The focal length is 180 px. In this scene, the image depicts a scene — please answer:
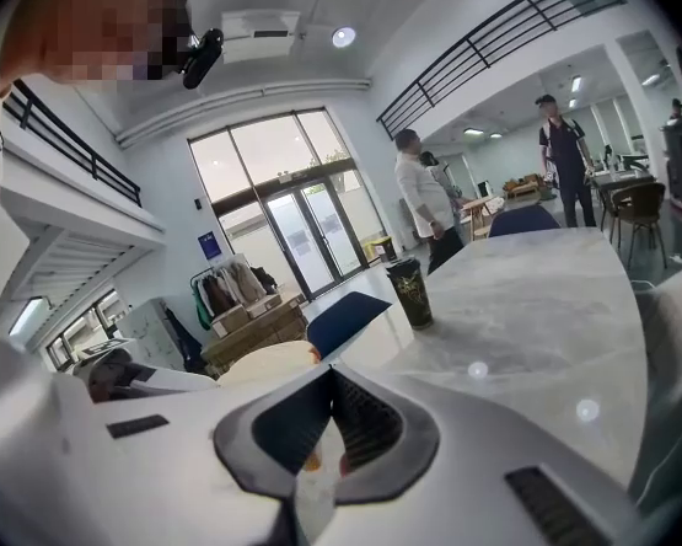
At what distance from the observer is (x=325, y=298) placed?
3.699 m

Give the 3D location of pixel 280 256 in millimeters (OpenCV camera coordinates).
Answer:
(-1190, -332, 3565)

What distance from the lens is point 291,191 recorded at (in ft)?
11.887

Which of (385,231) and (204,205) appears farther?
(385,231)

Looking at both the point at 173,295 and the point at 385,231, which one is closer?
the point at 173,295

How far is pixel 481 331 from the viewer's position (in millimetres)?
352

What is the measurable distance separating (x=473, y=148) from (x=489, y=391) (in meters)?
6.256

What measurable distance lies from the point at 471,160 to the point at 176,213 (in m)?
7.160

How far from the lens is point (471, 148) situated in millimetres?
4048

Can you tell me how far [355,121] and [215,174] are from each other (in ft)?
11.277

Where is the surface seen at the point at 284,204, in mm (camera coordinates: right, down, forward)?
(-1151, -1409, 3600)

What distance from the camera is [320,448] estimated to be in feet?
0.829

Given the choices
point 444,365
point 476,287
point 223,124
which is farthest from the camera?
point 223,124

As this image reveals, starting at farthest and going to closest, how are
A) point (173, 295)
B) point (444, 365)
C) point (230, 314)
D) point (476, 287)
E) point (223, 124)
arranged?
point (223, 124) → point (173, 295) → point (230, 314) → point (476, 287) → point (444, 365)

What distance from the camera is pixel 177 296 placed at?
250.8 cm

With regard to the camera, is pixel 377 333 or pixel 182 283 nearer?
pixel 377 333

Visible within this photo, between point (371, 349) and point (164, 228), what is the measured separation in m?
3.852

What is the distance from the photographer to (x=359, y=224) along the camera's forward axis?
4232 millimetres

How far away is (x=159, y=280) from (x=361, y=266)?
4061 millimetres

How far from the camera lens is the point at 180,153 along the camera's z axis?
2494 millimetres

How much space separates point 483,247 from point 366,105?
17.593 ft

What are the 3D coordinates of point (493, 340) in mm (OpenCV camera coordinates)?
(314, 136, 312)

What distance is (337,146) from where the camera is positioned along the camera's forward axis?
3979 mm
